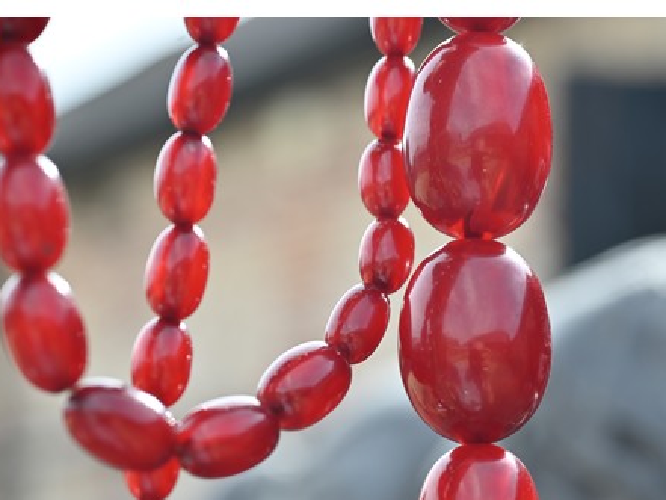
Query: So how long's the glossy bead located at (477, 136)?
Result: About 0.027 metres, I think.
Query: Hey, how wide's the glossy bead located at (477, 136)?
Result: Looks like 0.020 metres.
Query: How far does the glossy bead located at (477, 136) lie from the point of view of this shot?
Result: The camera is 0.273 metres from the glossy bead located at (477, 136).
